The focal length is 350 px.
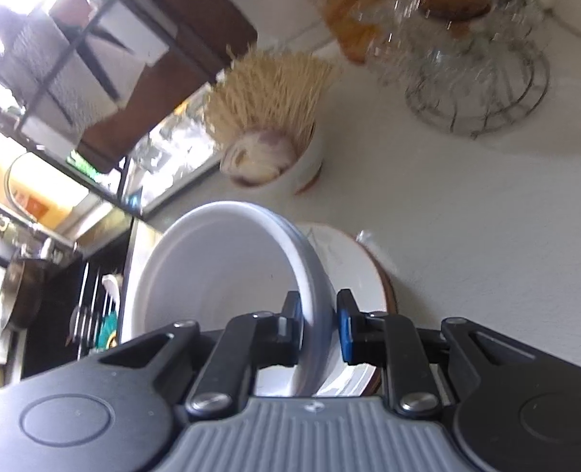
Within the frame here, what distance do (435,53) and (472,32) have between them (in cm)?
3.9

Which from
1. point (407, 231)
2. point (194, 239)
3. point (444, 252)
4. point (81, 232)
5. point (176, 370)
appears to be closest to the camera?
point (176, 370)

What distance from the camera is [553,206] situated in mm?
234

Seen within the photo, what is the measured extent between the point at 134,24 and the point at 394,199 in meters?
0.354

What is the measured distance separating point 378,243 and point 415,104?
0.552 ft

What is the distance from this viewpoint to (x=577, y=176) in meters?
0.226

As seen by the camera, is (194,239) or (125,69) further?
(125,69)

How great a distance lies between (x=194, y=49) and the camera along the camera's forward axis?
41.2 centimetres

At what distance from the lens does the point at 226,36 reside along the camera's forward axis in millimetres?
429

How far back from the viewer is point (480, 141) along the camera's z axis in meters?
0.298

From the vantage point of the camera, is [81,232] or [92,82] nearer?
[92,82]

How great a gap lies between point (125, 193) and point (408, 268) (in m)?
0.514

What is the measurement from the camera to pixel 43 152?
449 millimetres

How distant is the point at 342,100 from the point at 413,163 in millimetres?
159

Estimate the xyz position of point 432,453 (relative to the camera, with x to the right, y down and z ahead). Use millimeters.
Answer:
(20, 33, 43)

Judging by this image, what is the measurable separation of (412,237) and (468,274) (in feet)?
0.208

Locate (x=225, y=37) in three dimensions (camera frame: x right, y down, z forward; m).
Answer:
(-0.094, -0.272, 0.429)

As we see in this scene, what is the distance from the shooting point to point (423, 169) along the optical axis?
0.326 m

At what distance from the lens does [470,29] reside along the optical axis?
220mm

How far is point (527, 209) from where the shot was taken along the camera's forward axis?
0.248 meters

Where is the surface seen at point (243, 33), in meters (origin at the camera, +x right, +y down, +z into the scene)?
(-0.071, -0.280, 0.434)

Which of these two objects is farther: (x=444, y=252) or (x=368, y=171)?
(x=368, y=171)

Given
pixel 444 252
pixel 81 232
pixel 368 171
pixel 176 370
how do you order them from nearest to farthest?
1. pixel 176 370
2. pixel 444 252
3. pixel 368 171
4. pixel 81 232
